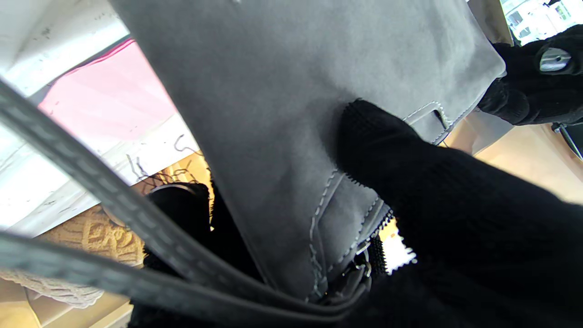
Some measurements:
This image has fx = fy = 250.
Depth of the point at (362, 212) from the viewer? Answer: Maybe 103 millimetres.
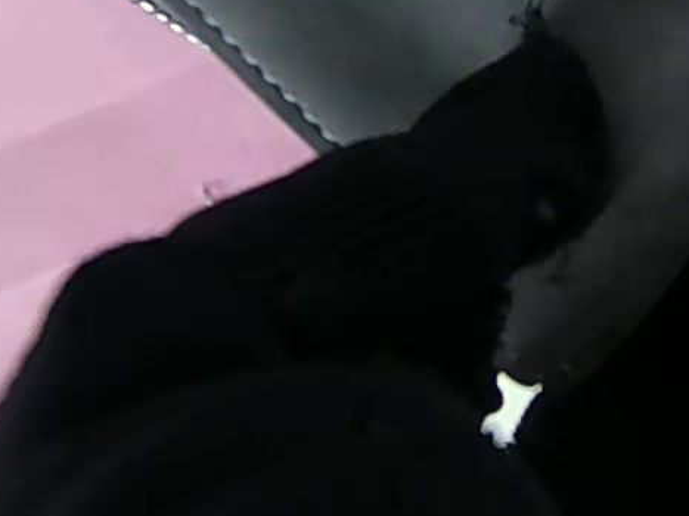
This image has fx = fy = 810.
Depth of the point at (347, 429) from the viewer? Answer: Maybe 60 millimetres.
